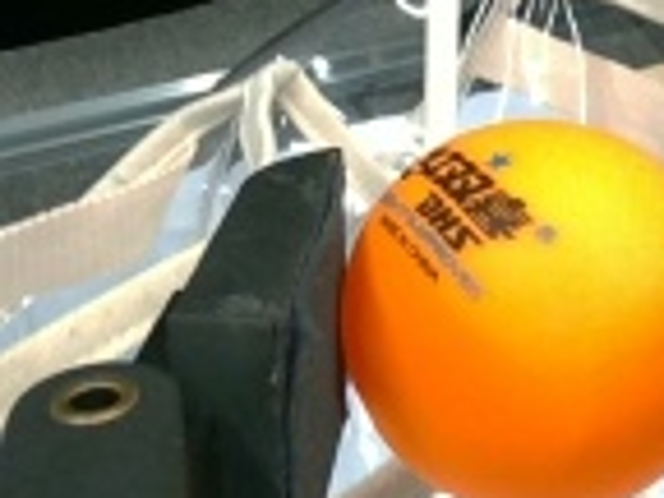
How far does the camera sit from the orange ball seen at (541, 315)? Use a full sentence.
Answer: The estimated depth of the orange ball seen at (541, 315) from the camera is 7.1 cm.
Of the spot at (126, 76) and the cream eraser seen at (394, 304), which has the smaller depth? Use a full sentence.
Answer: I can't find the cream eraser in this picture.
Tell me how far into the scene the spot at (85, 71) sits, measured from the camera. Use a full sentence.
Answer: From the lens, the spot at (85, 71) is about 135.7 cm away.
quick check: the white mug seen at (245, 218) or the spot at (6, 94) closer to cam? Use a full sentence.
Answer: I can't answer that: there isn't a white mug in the photo.
